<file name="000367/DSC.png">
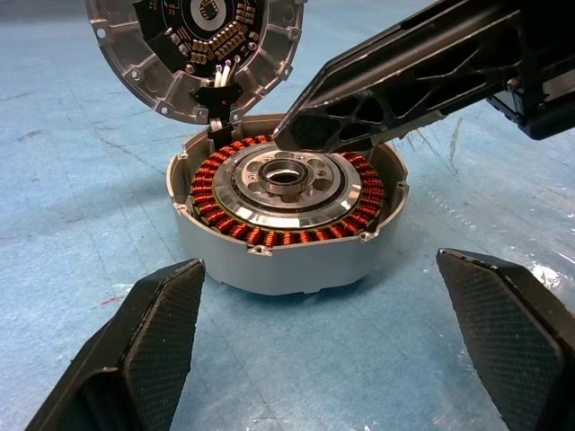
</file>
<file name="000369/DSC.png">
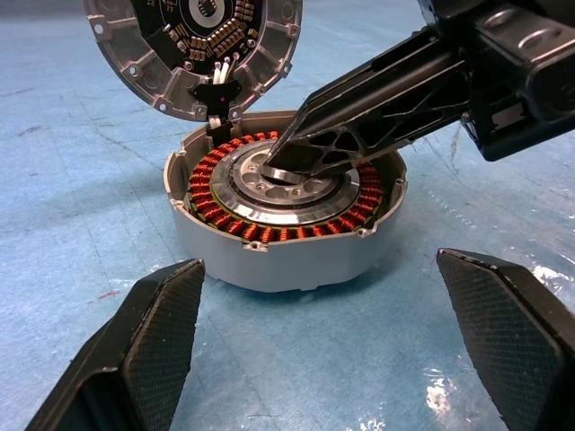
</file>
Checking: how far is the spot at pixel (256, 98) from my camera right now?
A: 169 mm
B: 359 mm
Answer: A
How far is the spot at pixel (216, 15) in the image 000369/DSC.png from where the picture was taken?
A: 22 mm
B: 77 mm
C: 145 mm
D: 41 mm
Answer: C
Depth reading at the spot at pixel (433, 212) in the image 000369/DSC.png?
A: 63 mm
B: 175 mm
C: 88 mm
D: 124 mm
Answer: B
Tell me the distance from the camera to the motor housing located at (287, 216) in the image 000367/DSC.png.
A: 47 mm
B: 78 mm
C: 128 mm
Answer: C
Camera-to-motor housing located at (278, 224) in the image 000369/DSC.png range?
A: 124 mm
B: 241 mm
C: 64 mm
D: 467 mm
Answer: A
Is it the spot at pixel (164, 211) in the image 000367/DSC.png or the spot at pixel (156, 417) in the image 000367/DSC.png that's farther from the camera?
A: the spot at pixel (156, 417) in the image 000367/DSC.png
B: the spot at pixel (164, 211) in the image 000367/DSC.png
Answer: B
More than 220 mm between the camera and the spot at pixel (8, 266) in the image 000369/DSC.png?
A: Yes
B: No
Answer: B
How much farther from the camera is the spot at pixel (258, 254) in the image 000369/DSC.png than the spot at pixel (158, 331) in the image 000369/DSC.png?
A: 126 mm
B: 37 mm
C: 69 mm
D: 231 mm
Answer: B
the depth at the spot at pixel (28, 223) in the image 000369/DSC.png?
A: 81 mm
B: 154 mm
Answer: B
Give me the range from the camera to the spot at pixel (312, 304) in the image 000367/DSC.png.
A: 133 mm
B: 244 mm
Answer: A
